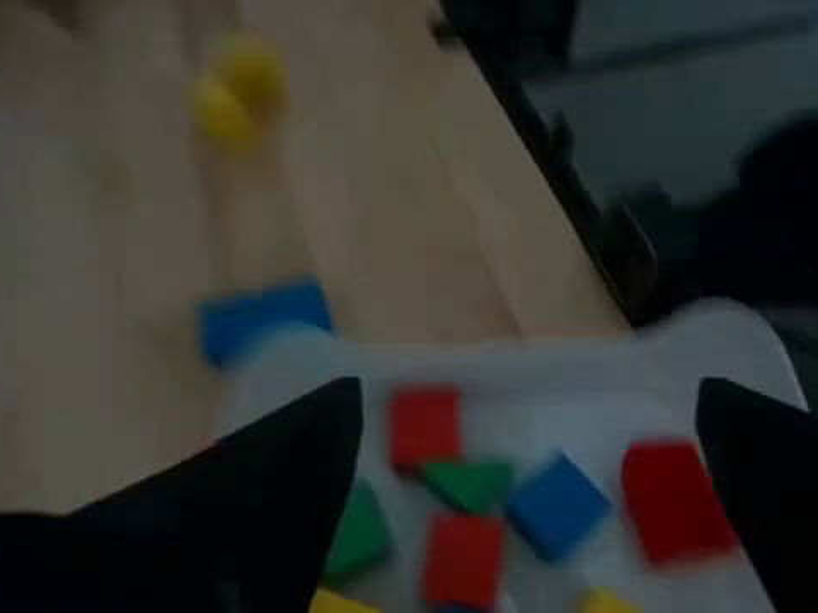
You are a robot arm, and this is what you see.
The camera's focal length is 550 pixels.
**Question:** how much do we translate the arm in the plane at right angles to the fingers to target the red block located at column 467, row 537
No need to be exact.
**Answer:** left 0.02 metres, down 0.09 metres

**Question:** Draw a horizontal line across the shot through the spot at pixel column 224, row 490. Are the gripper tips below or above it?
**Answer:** above

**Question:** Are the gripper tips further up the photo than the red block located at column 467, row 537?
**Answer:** yes

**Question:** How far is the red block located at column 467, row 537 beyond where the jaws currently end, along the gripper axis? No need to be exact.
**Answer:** 0.07 metres

